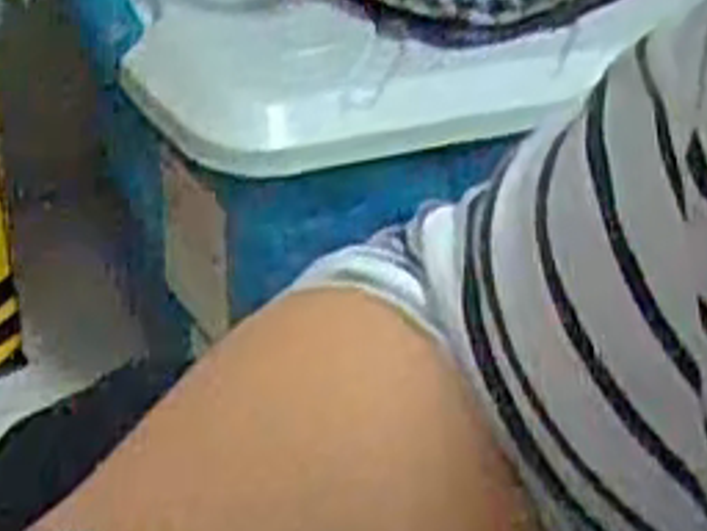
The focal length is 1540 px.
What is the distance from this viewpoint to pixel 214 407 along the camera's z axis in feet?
1.120

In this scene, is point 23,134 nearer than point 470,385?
No

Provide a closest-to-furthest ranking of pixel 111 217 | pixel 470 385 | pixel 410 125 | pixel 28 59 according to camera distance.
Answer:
pixel 470 385
pixel 410 125
pixel 28 59
pixel 111 217

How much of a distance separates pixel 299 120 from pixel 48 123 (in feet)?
1.032

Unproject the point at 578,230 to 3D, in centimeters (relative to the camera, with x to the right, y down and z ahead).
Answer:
(4.6, -0.7, 32.3)

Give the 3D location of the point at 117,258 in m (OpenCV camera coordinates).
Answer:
(-0.195, -0.005, 1.267)

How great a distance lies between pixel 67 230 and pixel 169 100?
388 millimetres

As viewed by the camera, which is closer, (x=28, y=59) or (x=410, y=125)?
(x=410, y=125)

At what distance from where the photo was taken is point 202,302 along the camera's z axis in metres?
1.070

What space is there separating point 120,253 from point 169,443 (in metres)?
0.934

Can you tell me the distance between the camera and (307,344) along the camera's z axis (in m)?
0.344

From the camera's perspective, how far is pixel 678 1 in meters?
1.038

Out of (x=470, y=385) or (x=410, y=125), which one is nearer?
(x=470, y=385)

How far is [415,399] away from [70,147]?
2.796 ft

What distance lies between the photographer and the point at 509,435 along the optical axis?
348 mm

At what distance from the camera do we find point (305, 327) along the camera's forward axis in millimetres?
348

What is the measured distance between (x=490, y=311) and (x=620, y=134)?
0.054 metres

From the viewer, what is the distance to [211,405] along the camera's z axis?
341 millimetres

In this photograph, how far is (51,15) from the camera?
3.306ft

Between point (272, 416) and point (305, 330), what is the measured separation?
0.020 meters

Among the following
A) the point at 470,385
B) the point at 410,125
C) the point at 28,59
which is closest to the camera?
the point at 470,385

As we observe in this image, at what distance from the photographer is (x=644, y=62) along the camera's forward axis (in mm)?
312

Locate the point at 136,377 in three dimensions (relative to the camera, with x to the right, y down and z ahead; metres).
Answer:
(-0.062, 0.032, 0.441)
